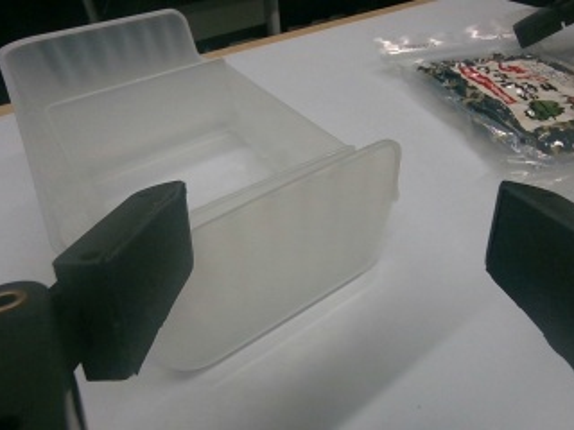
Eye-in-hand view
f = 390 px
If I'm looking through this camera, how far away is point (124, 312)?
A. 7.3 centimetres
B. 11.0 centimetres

A. 7.3 centimetres

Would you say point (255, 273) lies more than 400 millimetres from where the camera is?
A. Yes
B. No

B. No

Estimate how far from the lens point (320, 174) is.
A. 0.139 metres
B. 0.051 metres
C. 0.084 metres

A. 0.139 metres

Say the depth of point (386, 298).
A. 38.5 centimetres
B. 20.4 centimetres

B. 20.4 centimetres

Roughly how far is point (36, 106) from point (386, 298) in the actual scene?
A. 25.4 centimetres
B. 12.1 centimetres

A. 25.4 centimetres

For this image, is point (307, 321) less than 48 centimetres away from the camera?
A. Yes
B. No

A. Yes

